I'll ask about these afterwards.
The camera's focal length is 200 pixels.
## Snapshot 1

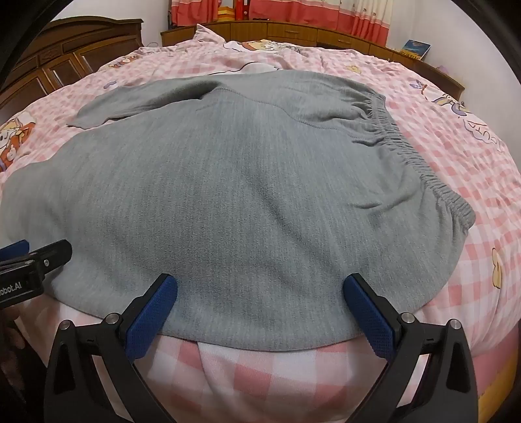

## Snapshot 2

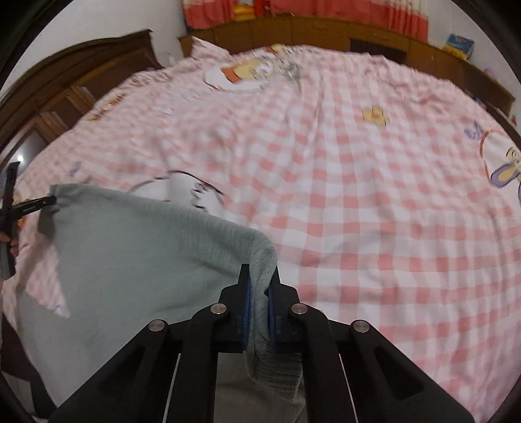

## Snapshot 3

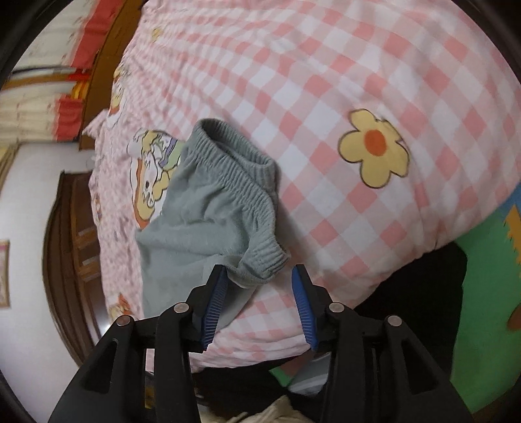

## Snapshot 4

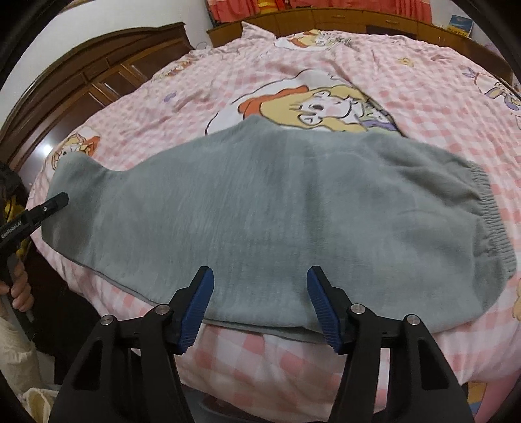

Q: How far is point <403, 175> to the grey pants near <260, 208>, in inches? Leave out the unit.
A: 5.1
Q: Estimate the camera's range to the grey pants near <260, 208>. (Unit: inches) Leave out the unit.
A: 6.3
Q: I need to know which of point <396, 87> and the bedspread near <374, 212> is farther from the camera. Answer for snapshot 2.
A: point <396, 87>
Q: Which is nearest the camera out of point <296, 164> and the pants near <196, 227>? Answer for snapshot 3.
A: point <296, 164>
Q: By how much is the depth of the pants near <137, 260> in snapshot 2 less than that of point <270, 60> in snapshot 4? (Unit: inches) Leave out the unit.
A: 7.9
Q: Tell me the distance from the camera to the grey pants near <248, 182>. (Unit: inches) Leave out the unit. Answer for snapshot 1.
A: 4.7
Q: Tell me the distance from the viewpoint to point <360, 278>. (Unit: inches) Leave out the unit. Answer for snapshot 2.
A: 6.1
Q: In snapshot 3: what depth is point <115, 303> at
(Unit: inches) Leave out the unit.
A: 27.2
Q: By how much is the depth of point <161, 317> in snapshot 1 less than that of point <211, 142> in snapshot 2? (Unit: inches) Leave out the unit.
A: 7.0
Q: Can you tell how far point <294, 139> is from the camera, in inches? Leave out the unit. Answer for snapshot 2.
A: 10.1
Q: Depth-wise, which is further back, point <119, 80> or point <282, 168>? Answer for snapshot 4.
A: point <119, 80>
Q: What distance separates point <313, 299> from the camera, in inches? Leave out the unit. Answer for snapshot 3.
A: 3.3
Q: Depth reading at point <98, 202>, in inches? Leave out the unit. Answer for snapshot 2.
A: 8.9
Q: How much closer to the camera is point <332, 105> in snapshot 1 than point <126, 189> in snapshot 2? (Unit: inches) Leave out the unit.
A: 1.9
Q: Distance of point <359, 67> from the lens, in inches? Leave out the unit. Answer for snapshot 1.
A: 16.7
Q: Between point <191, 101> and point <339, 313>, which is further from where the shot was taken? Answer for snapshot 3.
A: point <191, 101>
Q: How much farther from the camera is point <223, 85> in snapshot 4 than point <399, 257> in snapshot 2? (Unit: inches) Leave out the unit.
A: 9.7
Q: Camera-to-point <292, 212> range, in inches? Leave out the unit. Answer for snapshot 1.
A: 4.5
